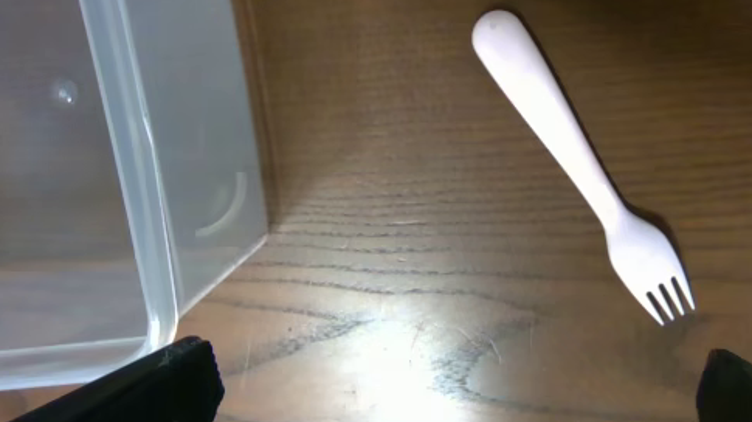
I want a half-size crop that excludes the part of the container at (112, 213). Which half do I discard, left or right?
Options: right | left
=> left
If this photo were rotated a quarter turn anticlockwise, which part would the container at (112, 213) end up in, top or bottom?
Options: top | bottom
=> bottom
